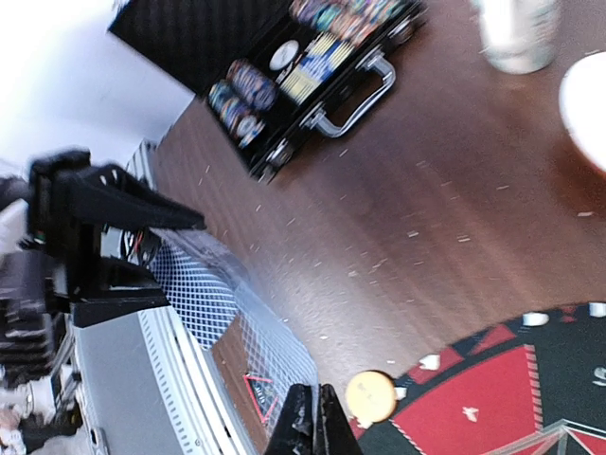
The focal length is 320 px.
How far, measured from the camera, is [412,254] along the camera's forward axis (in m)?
0.28

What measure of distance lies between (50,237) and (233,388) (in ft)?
0.96

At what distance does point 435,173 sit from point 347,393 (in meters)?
0.22

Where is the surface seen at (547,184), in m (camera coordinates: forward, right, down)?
(0.222, 0.206, -0.034)

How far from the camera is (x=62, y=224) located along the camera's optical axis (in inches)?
5.25

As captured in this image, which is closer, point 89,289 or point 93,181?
point 93,181

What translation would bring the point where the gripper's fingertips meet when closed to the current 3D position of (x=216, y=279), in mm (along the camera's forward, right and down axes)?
(52, -44, -29)

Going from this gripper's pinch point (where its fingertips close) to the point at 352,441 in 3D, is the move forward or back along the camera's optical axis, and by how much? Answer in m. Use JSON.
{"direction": "back", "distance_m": 0.031}

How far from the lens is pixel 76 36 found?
41.3cm

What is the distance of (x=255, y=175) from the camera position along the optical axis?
376 mm

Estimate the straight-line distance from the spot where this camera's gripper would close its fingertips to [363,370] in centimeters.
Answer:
20.4

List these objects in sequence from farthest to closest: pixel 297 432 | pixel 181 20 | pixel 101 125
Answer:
pixel 101 125 → pixel 181 20 → pixel 297 432

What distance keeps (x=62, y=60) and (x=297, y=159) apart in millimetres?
510

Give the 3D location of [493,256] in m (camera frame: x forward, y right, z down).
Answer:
(0.237, 0.155, 0.027)

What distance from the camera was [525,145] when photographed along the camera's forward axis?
0.24 m

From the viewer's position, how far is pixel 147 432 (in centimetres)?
42.0

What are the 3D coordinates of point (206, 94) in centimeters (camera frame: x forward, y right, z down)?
(46.8, -16.0, -20.7)

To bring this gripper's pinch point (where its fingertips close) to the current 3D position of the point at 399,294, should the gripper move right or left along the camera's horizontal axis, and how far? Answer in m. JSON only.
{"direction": "right", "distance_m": 0.080}

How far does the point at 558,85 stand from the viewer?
22.7 centimetres

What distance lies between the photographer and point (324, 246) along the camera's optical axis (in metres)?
0.33

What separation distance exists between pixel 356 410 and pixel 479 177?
0.24 meters

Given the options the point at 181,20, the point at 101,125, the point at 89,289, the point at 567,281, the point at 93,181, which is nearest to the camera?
the point at 93,181

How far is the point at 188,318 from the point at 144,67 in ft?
1.91

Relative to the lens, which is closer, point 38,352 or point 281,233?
point 38,352

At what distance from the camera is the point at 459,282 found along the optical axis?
248mm

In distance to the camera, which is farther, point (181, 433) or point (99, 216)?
point (181, 433)

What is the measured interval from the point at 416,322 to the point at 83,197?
10.27 inches
